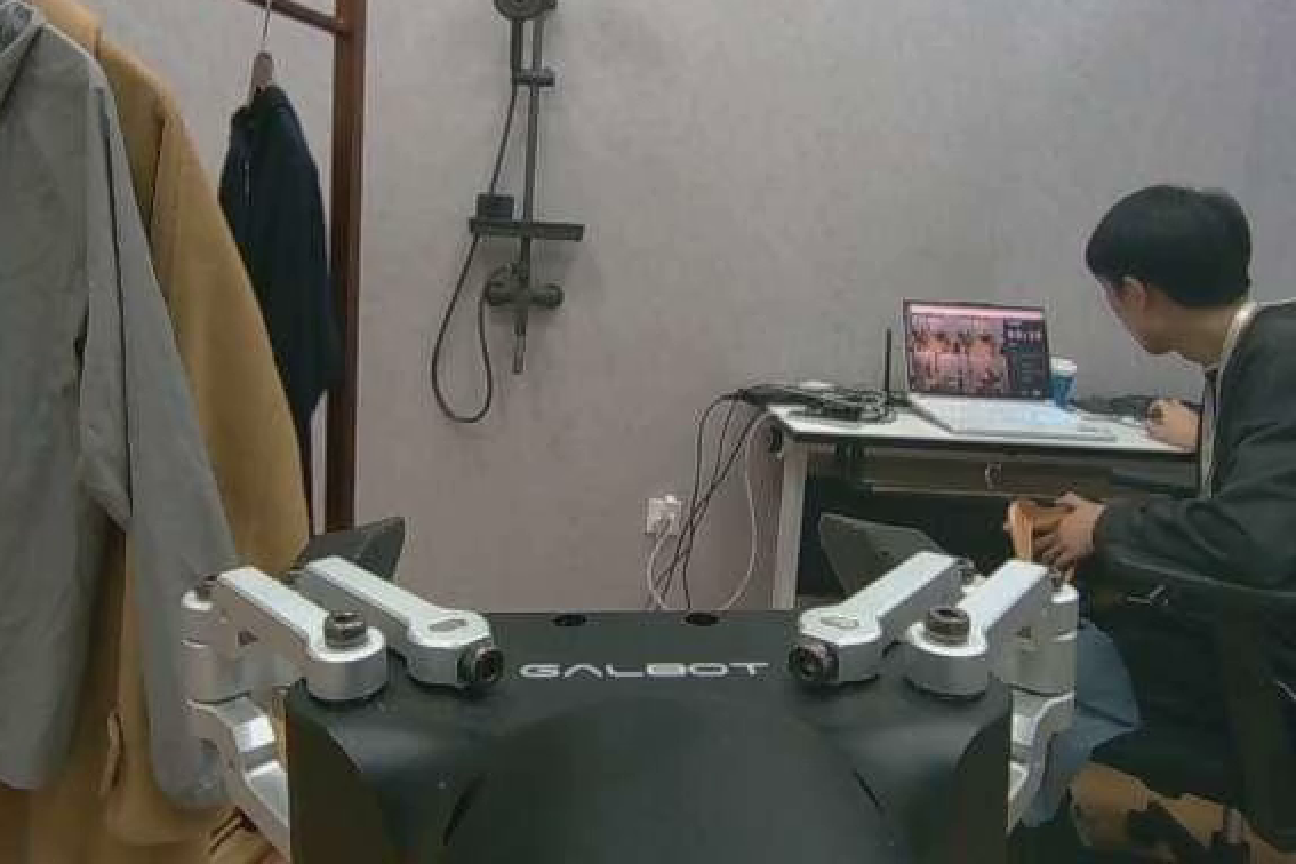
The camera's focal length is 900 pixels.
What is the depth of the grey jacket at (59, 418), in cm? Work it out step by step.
Real size ≈ 59.2 cm
Opposite edges: (45, 22), (71, 727)
Size in the image = √((71 - 45)² + (727 - 22)²) = 705 px
Distance = focal length × real size / size in the image = 900 × 59.2 / 705 = 75.6 cm
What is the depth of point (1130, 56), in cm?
224.6
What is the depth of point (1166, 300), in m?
1.35
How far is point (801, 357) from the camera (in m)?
2.31
